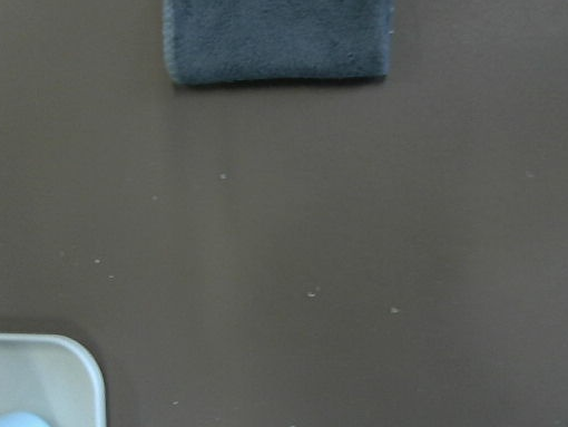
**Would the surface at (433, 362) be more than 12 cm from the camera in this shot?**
yes

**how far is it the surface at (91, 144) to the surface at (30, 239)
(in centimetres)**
Approximately 7.4 cm.

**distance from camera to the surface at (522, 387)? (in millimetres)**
It's about 263 mm away.

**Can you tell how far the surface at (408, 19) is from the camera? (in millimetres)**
270 mm.

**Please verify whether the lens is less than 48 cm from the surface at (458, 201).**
yes

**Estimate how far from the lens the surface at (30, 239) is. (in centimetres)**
Approximately 33.7 cm.

